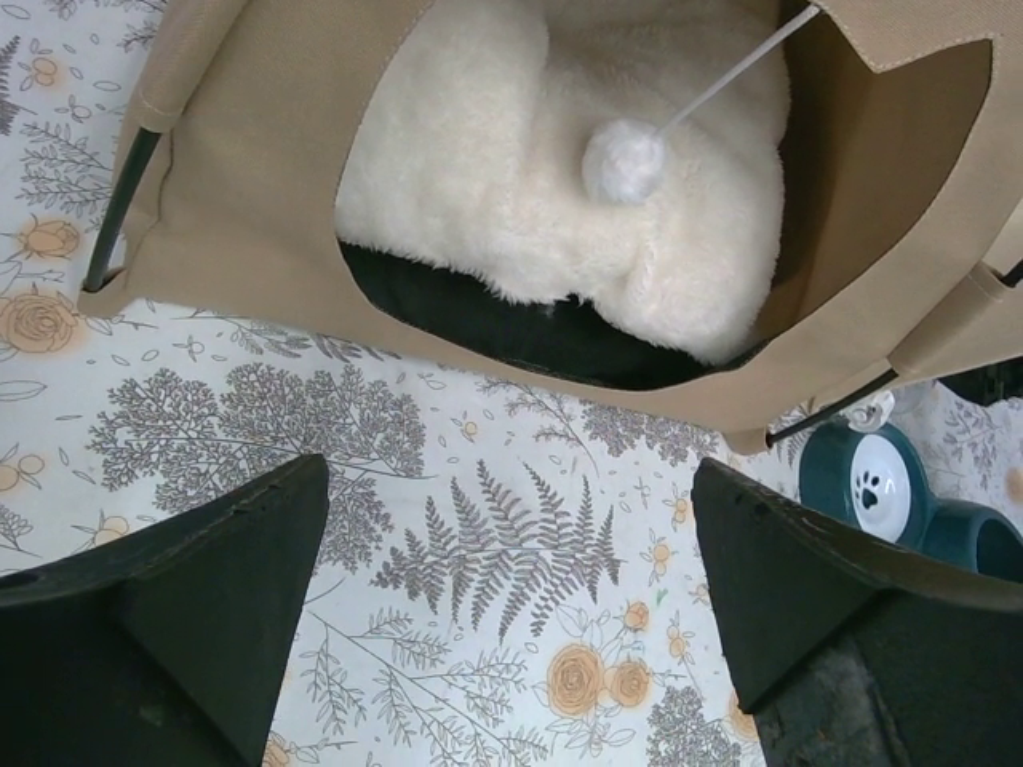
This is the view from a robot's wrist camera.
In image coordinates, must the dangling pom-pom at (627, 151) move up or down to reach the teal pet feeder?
down
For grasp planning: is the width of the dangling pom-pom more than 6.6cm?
nope
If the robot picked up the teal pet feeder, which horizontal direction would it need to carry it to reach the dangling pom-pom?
left
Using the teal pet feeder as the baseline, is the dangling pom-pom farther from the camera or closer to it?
closer
